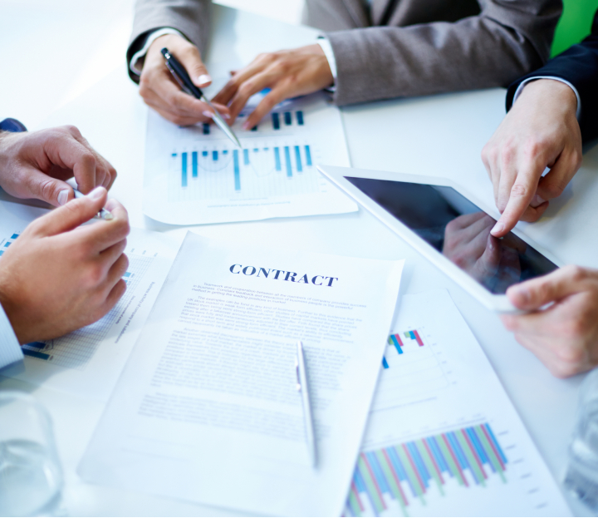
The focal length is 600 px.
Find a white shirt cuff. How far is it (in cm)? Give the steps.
Location: (555, 79)
Opposite edges: (522, 83), (580, 99)
Span in the image = sqrt((580 - 522)**2 + (99 - 83)**2) = 60 px
True span ~ 6.9 cm
Distance = focal length * true span / span in the image = 600 * 6.9 / 60 = 69.0 cm
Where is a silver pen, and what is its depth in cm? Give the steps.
Location: (305, 402)
Opposite edges: (298, 342), (315, 466)
Span in the image = sqrt((315 - 298)**2 + (466 - 342)**2) = 125 px
True span ~ 9.8 cm
Distance = focal length * true span / span in the image = 600 * 9.8 / 125 = 47.0 cm
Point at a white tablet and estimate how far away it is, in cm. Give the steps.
Location: (448, 230)
Opposite edges: (323, 165), (527, 278)
Span in the image = sqrt((527 - 323)**2 + (278 - 165)**2) = 233 px
True span ~ 20.8 cm
Distance = focal length * true span / span in the image = 600 * 20.8 / 233 = 53.6 cm
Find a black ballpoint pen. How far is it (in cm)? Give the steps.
Location: (195, 92)
Opposite edges: (162, 49), (241, 146)
Span in the image = sqrt((241 - 162)**2 + (146 - 49)**2) = 125 px
True span ~ 14.6 cm
Distance = focal length * true span / span in the image = 600 * 14.6 / 125 = 70.1 cm
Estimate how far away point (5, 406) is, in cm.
45.9
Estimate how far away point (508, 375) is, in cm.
48.6
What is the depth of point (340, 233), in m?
0.59
